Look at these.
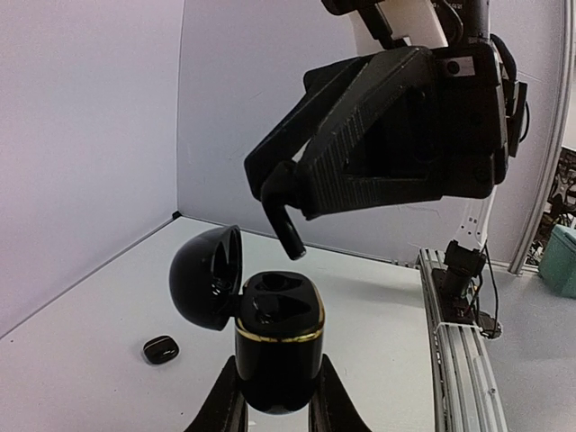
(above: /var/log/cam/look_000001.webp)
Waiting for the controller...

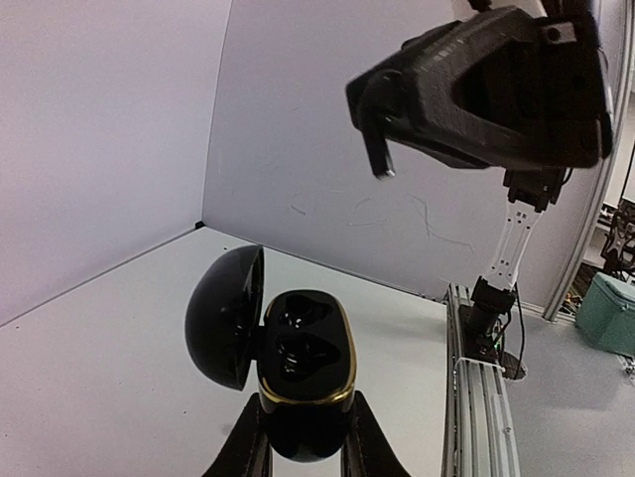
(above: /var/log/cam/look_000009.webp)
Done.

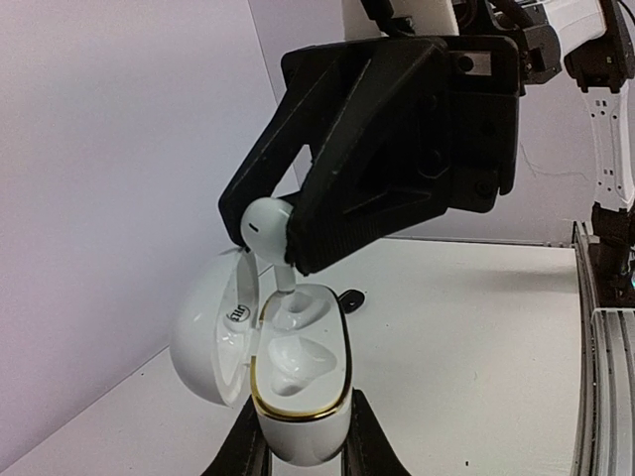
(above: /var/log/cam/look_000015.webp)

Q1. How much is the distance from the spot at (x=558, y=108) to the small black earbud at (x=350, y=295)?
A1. around 57.8 cm

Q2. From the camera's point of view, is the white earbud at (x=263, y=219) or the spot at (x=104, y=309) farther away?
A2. the spot at (x=104, y=309)

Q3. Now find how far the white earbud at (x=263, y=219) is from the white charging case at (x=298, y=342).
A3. around 3.1 cm

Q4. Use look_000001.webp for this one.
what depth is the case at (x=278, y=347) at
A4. around 6.3 cm

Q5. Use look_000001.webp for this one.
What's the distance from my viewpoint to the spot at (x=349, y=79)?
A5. around 12.2 cm

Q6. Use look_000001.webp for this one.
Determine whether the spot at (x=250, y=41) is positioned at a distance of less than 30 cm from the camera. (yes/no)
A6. no

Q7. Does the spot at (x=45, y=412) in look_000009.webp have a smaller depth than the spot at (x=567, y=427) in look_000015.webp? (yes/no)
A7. no

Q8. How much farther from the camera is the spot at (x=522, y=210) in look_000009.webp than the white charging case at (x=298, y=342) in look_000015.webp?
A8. 38.2 cm

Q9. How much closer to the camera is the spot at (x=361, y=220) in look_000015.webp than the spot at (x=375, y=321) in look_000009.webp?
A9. 58.2 cm

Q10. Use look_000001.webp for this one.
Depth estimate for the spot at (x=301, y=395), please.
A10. around 7.0 cm

